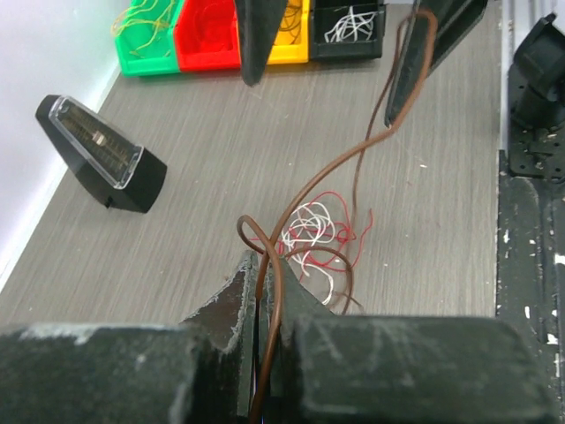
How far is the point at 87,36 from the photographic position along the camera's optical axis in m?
0.731

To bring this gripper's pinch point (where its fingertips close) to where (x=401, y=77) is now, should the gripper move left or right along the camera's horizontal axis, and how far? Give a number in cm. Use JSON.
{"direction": "right", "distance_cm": 6.6}

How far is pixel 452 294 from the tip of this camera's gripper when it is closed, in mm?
389

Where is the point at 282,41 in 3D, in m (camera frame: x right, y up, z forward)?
(0.000, 0.320, 0.718)

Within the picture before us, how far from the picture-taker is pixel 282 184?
58.1 centimetres

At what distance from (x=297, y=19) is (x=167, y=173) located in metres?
0.382

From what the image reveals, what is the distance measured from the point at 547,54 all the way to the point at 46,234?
755 mm

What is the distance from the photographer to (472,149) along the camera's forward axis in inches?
21.53

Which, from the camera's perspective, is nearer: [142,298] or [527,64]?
[527,64]

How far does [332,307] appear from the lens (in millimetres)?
483

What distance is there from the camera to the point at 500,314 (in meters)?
0.444

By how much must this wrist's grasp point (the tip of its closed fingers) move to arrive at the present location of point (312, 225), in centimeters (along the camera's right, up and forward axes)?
(5.0, -0.1, 39.1)

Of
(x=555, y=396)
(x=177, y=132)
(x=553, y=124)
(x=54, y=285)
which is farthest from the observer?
(x=177, y=132)

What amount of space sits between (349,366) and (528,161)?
0.584m

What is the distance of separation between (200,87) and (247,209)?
28.9 centimetres

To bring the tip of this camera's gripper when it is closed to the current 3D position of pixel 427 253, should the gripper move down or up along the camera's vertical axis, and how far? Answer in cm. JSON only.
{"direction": "down", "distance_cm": 3.4}

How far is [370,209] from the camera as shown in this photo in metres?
0.535

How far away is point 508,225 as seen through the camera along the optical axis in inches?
19.24

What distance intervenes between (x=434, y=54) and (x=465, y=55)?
505mm

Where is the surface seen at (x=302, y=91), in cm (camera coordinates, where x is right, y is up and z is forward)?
(3.4, 20.7, 65.8)

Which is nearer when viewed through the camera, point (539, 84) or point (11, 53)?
point (539, 84)

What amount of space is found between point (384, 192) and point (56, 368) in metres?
0.539

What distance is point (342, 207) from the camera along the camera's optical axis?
54.6 cm

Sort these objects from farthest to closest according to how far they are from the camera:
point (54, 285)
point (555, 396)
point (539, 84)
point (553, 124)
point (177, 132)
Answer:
point (177, 132) > point (54, 285) > point (553, 124) > point (539, 84) > point (555, 396)

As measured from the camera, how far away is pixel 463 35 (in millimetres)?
206

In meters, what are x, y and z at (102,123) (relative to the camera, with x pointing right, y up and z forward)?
(-0.250, 0.124, 0.523)

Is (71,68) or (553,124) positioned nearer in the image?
(553,124)
